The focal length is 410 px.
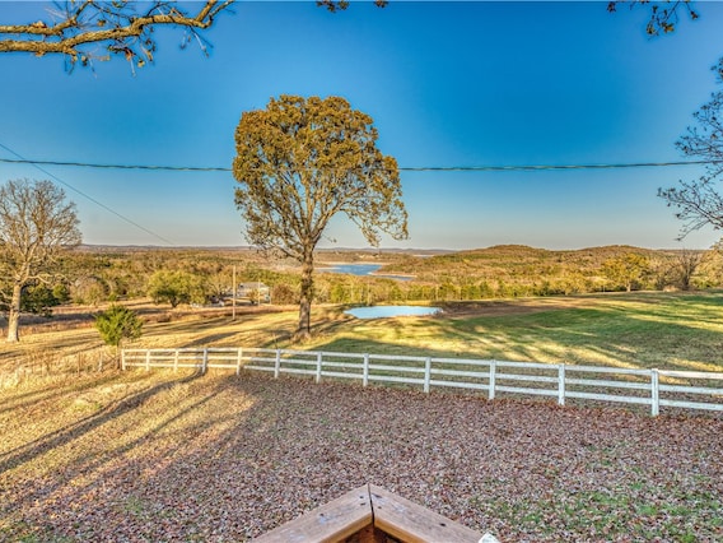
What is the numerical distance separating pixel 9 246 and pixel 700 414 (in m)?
37.5

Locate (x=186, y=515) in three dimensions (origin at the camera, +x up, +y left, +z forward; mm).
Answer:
(-3207, 2304, 5423)

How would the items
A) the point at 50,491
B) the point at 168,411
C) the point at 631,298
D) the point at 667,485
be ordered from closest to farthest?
the point at 667,485 → the point at 50,491 → the point at 168,411 → the point at 631,298

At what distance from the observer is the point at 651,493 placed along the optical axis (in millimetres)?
5083

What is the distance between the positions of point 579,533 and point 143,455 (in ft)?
24.5

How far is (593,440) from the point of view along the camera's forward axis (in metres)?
7.04

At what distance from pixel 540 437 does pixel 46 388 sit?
17.0 m

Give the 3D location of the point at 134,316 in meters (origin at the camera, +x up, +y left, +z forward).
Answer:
(-2.16, 10.91, 19.78)

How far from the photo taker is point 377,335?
76.9 feet

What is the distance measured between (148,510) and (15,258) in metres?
31.8

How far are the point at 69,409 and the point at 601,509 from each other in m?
13.4

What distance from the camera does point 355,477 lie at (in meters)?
6.18

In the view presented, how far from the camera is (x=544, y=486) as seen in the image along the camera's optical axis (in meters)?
5.49

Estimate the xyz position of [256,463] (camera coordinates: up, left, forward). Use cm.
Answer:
(-328, 180, 705)

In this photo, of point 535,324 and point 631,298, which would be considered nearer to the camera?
point 535,324

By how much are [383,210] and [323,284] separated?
147ft

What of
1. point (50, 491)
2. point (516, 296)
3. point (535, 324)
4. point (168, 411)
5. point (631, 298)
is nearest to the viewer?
point (50, 491)

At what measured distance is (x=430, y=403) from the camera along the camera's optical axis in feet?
33.0

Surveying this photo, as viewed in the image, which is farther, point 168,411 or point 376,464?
point 168,411

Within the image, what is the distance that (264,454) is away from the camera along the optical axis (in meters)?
7.44

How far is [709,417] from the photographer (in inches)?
306

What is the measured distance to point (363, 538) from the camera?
1.88 m
